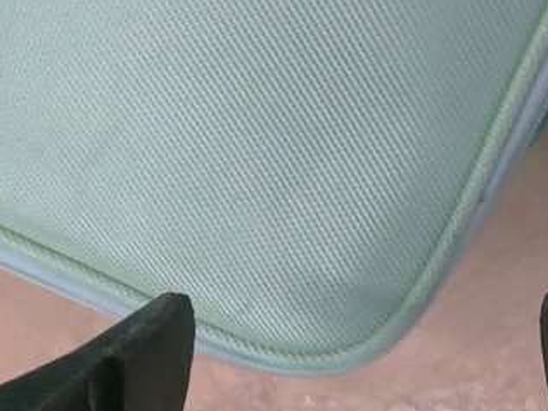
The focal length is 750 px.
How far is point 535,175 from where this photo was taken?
0.860ft

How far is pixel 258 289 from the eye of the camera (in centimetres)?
19.0

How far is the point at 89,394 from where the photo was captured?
9.9cm

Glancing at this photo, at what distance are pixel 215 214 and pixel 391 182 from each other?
0.044 metres

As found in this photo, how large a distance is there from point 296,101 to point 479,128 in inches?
1.68

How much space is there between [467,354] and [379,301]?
11.5cm

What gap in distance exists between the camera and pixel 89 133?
0.642 ft

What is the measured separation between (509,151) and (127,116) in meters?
0.092

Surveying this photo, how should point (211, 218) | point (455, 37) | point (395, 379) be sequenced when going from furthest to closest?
point (395, 379) > point (211, 218) > point (455, 37)

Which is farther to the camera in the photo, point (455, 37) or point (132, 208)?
point (132, 208)

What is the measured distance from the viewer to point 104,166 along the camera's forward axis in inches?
7.70

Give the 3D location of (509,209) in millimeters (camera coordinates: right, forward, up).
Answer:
(86, 267, -2)

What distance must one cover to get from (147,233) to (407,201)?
66 mm

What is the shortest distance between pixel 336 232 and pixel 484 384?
13.7 centimetres

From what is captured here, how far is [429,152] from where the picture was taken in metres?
0.172

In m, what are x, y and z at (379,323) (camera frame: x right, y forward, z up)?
(0.027, 0.185, -0.030)

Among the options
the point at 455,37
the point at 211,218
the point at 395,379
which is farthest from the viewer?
the point at 395,379

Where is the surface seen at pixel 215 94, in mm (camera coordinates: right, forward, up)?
(-13, 180, 26)

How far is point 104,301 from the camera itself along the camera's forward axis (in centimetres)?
20.7

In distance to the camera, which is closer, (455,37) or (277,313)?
(455,37)

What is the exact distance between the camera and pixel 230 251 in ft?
0.621

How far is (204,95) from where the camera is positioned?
0.181 metres

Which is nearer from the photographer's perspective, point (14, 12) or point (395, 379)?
point (14, 12)
